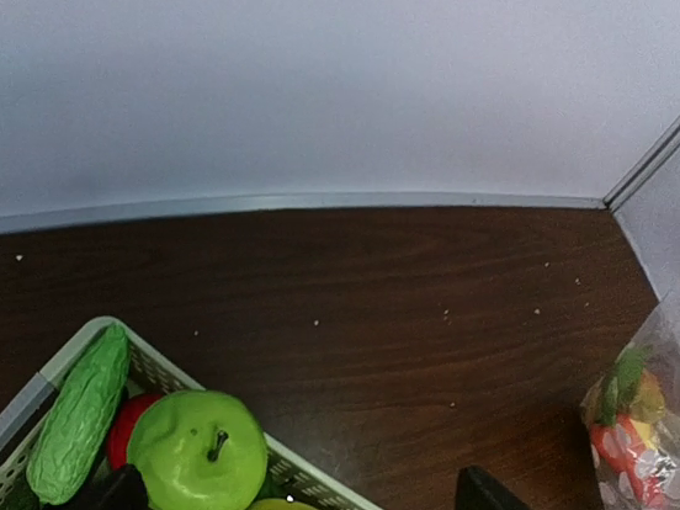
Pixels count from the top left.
After releasing the green cucumber, which way in the camera image should the wrist move to get to the green apple, left or right?
right
Once the photo is flipped left to right, which side of the frame holds the green cucumber, right or left?
right
